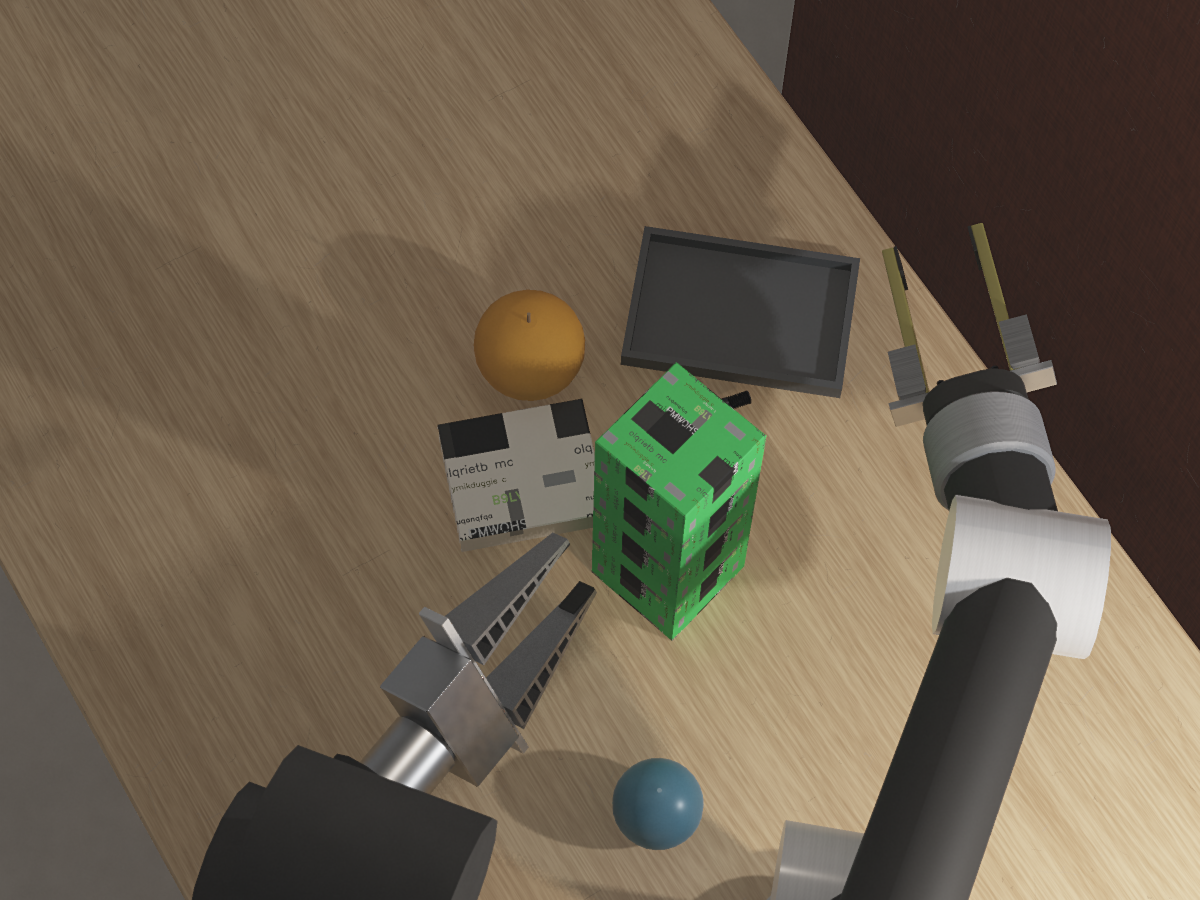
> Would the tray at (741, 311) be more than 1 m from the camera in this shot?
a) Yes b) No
a
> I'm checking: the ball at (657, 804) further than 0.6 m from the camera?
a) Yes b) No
a
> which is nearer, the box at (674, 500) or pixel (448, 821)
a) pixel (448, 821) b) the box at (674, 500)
a
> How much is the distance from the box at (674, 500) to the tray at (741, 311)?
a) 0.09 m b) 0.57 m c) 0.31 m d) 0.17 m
c
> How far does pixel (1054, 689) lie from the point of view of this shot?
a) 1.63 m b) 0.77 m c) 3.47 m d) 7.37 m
a
